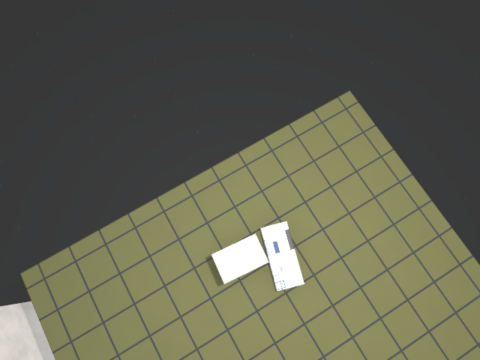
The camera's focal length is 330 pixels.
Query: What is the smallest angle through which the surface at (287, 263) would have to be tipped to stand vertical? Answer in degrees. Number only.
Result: 90
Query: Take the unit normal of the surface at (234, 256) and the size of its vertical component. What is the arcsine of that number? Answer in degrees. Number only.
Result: 90
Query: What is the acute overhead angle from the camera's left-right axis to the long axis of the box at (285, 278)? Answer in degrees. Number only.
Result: 76
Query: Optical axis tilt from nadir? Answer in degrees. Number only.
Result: 15
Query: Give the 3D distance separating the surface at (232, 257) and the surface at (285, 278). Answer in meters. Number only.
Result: 0.106
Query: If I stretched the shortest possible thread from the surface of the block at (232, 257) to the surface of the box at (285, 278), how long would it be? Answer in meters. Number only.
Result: 0.005
